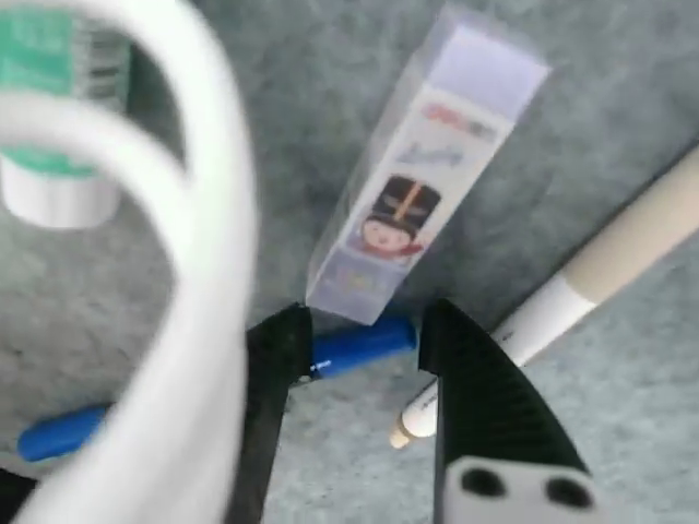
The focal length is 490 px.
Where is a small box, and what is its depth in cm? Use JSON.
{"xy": [464, 87], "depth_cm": 7.2}
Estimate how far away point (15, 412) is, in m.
0.17
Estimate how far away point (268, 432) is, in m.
0.10
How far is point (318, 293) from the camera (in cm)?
10.0
